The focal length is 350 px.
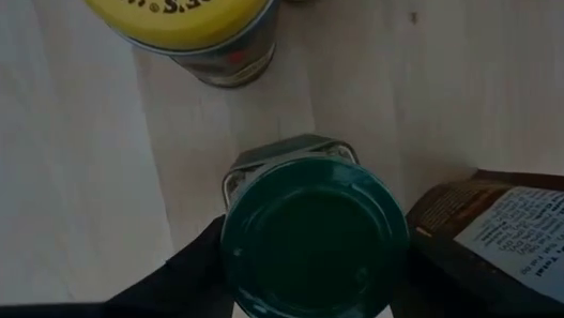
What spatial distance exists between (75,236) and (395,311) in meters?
0.171

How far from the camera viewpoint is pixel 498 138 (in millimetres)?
188

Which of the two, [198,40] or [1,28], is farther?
[1,28]

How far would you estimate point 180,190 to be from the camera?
0.184 meters

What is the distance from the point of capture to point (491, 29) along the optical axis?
18.2 cm

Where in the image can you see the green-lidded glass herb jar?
[313,243]

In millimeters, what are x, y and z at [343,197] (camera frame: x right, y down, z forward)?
(13, 9, 77)

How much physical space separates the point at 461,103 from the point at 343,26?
0.074 m

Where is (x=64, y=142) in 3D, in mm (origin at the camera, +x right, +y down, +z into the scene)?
(-114, -8, 179)

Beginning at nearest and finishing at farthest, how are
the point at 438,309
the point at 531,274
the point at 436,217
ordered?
the point at 438,309 → the point at 531,274 → the point at 436,217

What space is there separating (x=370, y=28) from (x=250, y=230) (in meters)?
0.141

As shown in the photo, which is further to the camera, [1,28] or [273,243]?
[1,28]

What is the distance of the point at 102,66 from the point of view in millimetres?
176

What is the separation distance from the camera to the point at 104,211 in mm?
184

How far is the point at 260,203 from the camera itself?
0.253 ft

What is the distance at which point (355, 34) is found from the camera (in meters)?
0.179

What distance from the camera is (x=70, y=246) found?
0.607ft

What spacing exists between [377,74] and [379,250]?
0.409 ft
